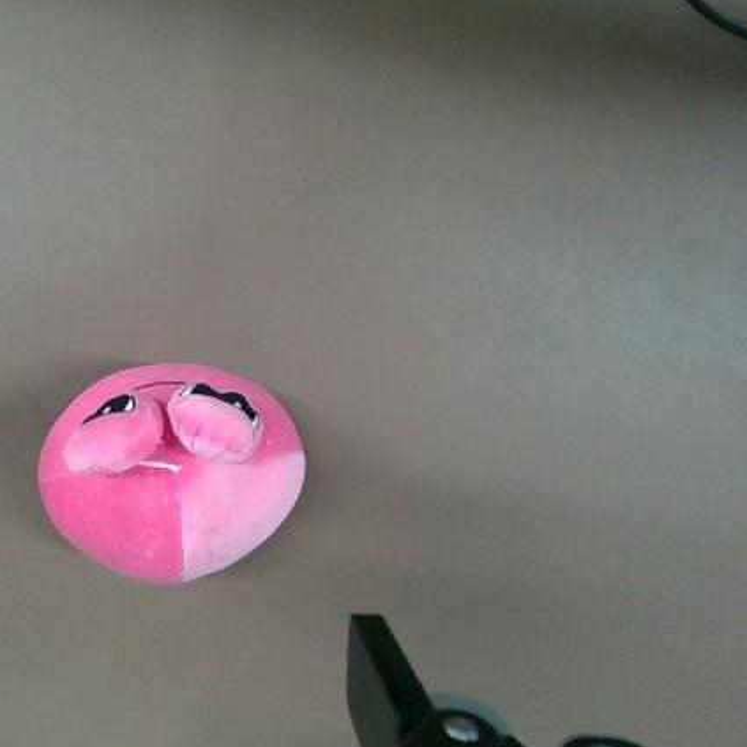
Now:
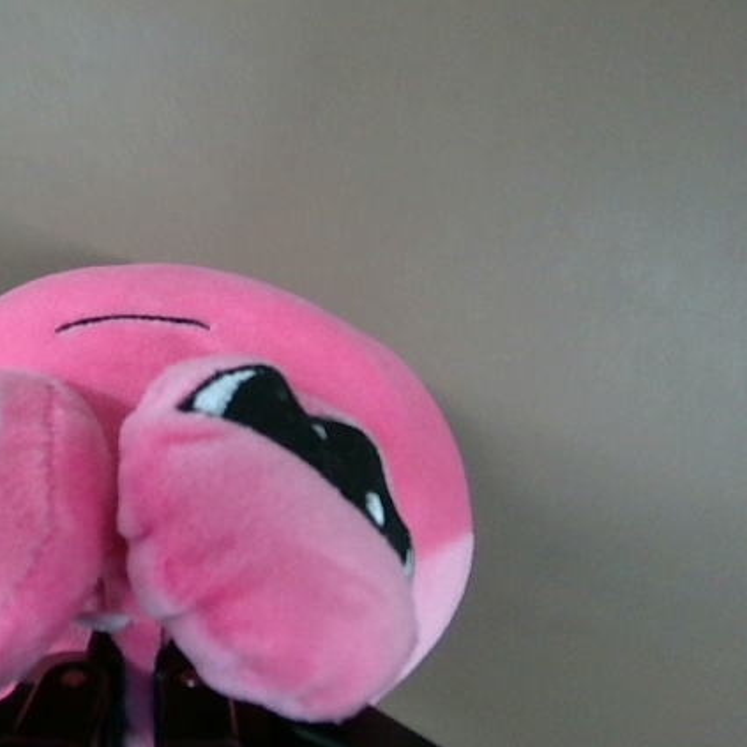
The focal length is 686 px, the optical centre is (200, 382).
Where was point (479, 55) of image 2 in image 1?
[283, 214]
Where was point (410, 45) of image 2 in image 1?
[251, 215]
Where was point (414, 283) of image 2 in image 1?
[276, 323]
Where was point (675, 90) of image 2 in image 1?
[376, 215]
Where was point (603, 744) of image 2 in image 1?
[428, 544]
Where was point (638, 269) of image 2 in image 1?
[381, 297]
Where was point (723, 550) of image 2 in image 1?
[459, 427]
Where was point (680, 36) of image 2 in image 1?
[371, 191]
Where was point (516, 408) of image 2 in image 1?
[340, 375]
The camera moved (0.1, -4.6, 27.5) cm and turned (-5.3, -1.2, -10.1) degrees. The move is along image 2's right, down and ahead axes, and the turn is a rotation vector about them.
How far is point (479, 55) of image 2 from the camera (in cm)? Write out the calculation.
Same point in image 1: (283, 214)
Lens distortion: small
With the camera's turn undone = (283, 214) rotated by (5.3, 1.2, 10.1) degrees = (335, 164)
Parallax in x = 335 - 479 = -144 px
Pixels from centre = 335 - 200 = 135 px
Depth = (focal length * move right - pixels from centre * move ahead) / parallax = (686 * 0.1 - 135 * 27.5) / (-144) = (68.6 - 3712.5) / (-144) = -3643.9 / (-144) = 25.3 cm
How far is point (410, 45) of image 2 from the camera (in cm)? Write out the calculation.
Same point in image 1: (251, 215)
Lens distortion: small
With the camera's turn undone = (251, 215) rotated by (5.3, 1.2, 10.1) degrees = (302, 159)
Parallax in y = 159 - 45 = 114 px
Pixels from centre = 159 - 382 = -223 px
Depth = (focal length * move down - pixels from centre * move ahead) / parallax = (686 * (-4.6) - (-223) * 27.5) / 114 = (-3155.6 - (-6132.5)) / 114 = 2976.9 / 114 = 26.1 cm
